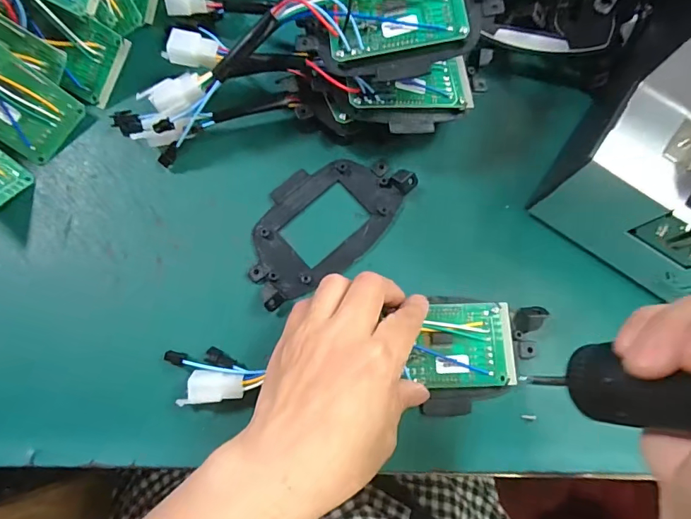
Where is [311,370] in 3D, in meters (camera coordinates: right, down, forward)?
(-0.016, 0.052, 0.206)

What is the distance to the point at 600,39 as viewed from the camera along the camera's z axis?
0.954 feet

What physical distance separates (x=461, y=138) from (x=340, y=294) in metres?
0.15

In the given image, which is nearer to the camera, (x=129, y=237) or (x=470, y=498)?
(x=129, y=237)

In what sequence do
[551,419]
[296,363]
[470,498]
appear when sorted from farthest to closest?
1. [470,498]
2. [551,419]
3. [296,363]

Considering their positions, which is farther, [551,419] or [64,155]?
[64,155]

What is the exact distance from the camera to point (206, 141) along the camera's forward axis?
296 mm

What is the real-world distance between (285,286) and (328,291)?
52 mm

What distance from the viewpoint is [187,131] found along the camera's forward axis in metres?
0.28

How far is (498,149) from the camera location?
0.30 meters

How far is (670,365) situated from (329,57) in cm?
21.5

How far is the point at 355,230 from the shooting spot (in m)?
0.29

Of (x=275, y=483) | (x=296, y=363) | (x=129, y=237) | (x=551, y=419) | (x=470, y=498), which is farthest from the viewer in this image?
(x=470, y=498)

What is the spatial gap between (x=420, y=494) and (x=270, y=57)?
39.0 cm

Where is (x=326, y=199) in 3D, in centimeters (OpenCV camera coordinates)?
(-1.3, -4.0, 29.1)

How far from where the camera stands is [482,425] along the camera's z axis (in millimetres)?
263

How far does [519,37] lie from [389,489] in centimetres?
39.1

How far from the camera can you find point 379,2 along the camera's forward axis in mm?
249

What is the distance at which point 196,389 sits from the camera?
24.5cm

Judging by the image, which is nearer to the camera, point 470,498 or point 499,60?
point 499,60

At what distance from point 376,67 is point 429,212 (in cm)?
9.8

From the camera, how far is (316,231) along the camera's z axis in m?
0.29

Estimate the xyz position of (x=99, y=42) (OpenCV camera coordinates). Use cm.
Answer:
(-16.1, -14.3, 28.9)
